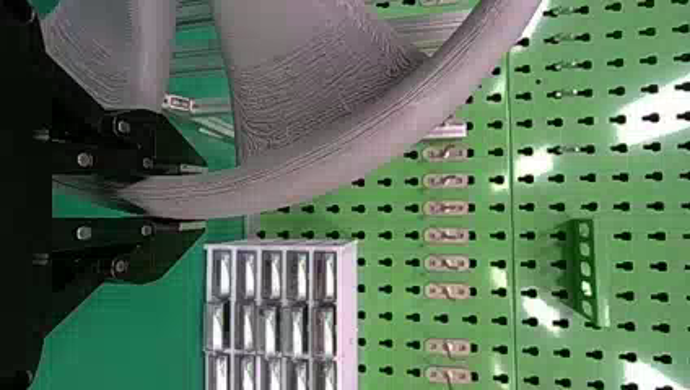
> From this vantage point, how far off is the spot at (200, 241)? Measure in cm. Just the number.
55.0
> Please report the distance between the lens and the spot at (513, 294). Measure in cm. Just the number.
60.6
> Tell me if the spot at (407, 228) is nearer to the camera than 100cm. Answer yes or no.
Yes
> If I'm looking through this camera, how far away is the spot at (567, 96)? Measure in cm. Just the number.
60.7
